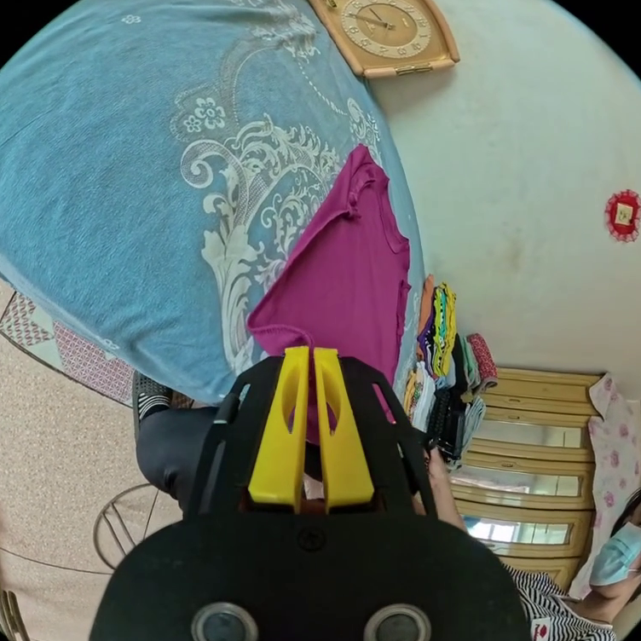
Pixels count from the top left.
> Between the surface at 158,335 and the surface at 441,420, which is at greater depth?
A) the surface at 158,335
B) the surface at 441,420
B)
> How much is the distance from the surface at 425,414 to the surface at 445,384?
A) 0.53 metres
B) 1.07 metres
A)
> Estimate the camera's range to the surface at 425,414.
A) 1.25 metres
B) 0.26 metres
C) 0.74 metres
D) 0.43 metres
A)
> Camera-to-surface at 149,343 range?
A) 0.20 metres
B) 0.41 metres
A)
